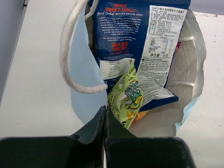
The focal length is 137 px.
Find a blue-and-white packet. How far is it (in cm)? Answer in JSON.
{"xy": [140, 42], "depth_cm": 18.4}
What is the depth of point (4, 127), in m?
0.34
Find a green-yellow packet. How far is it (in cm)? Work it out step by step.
Location: (127, 94)
Opposite edges: (114, 85), (142, 102)
Apparent size = √((142 - 114)² + (102 - 85)²) = 33 px
Actual size ≈ 4.3 cm
Distance from the camera = focal length × actual size / apparent size = 137 × 4.3 / 33 = 17.9 cm
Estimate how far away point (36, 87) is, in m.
0.37
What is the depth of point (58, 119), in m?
0.36
